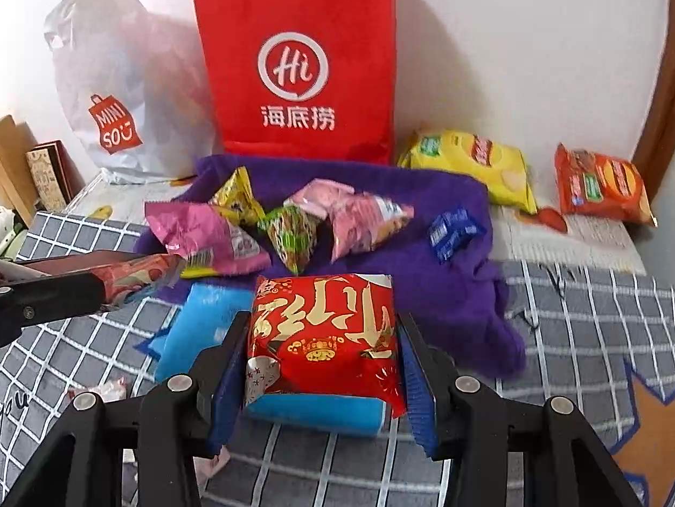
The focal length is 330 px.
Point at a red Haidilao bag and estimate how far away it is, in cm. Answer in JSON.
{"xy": [297, 45], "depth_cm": 32.2}
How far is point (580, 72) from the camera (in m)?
0.338
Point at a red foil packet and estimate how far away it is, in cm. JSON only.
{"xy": [318, 334], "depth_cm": 9.5}
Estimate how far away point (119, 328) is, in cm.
27.6
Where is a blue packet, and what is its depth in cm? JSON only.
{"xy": [453, 230], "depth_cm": 30.9}
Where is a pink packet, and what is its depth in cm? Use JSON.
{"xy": [363, 220], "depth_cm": 30.8}
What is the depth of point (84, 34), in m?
0.269
